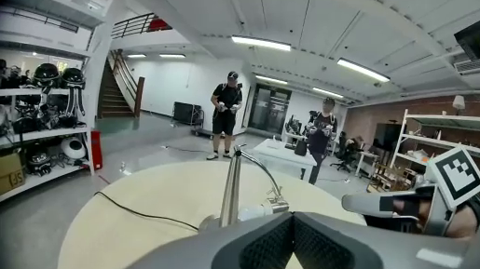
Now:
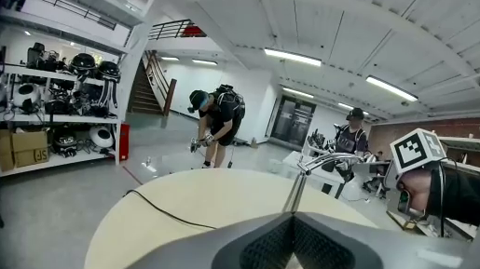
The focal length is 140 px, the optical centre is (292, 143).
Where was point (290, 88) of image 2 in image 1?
[263, 76]
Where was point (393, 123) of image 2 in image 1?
[368, 104]
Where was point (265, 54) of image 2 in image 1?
[233, 42]
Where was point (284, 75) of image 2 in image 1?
[256, 63]
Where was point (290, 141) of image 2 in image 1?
[268, 130]
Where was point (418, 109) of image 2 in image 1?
[391, 90]
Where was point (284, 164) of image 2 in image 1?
[255, 152]
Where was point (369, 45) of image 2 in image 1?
[339, 27]
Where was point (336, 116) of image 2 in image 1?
[311, 101]
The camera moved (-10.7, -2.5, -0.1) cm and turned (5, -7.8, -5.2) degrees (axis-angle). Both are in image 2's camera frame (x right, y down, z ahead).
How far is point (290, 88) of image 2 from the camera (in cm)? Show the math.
In image 1: (263, 76)
Lens distortion: too large to triangulate
Estimated depth ≈ 498.8 cm
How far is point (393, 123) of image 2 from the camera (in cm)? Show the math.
In image 1: (368, 104)
Lens distortion: too large to triangulate
Estimated depth ≈ 461.6 cm
